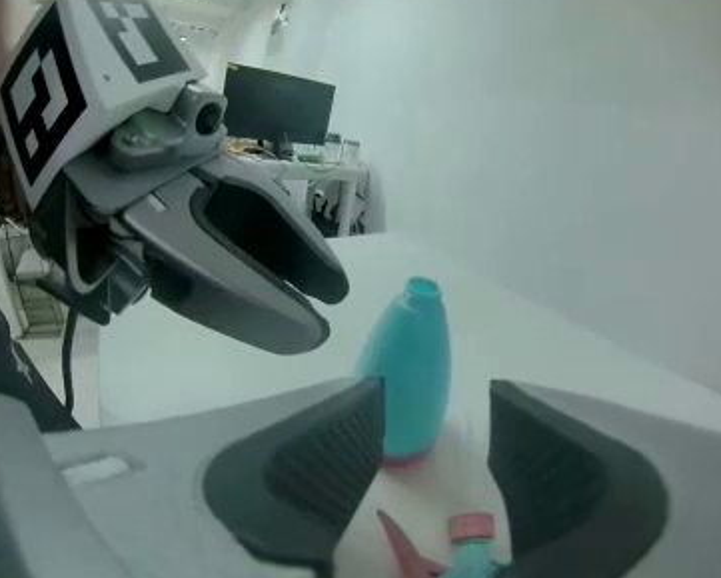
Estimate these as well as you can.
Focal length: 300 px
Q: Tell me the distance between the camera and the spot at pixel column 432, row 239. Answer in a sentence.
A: The photo places the spot at pixel column 432, row 239 at a depth of 154.1 centimeters.
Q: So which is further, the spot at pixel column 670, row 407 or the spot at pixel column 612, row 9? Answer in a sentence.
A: Between the spot at pixel column 670, row 407 and the spot at pixel column 612, row 9, the more distant from the lens is the spot at pixel column 612, row 9.
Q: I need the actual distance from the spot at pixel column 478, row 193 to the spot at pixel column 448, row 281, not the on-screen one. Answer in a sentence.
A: A straight line from the spot at pixel column 478, row 193 to the spot at pixel column 448, row 281 would be 88.8 centimeters long.
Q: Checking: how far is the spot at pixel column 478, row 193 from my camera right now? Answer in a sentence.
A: Seen from the camera, the spot at pixel column 478, row 193 lies at a depth of 124.7 centimeters.
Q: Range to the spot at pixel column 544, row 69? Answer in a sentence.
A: The distance from the camera to the spot at pixel column 544, row 69 is 84.1 centimeters.
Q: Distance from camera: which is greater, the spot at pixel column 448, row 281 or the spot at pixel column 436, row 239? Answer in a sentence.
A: Comparing the spot at pixel column 448, row 281 with the spot at pixel column 436, row 239, the object at greater depth is the spot at pixel column 436, row 239.
